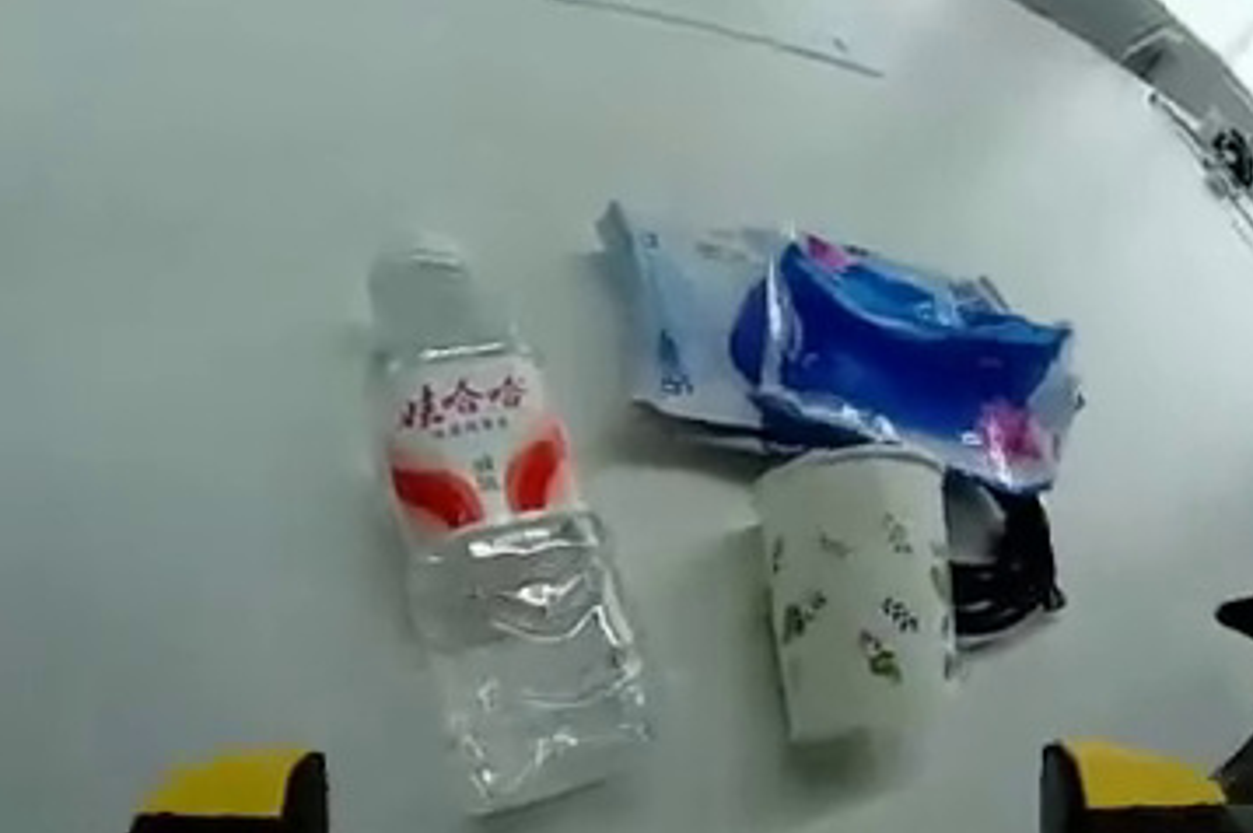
the red-and-white label span across (inches) = 1.8
the red-and-white label z distance from camera (inches) = 7.0
